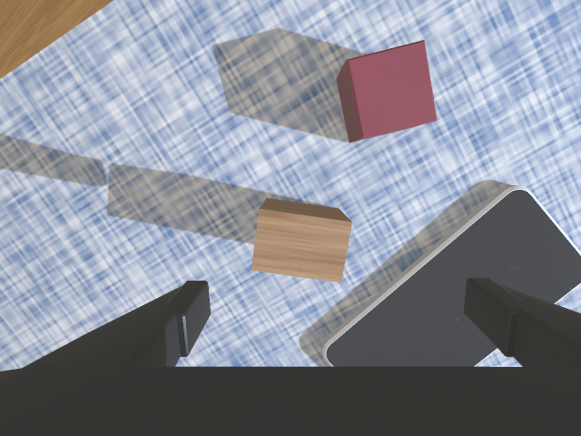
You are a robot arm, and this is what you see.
the cube at (386, 92) depth (mm) = 139
the block at (301, 240) z-depth (mm) = 141
the point at (204, 23) compared to the point at (280, 242), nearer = point at (280, 242)
measured depth of the phone at (438, 282) (mm) = 180
more remote of the point at (408, 90) and the point at (71, 133) = point at (71, 133)
depth of the point at (287, 260) (mm) = 143
the point at (184, 133) camera distance (mm) = 176
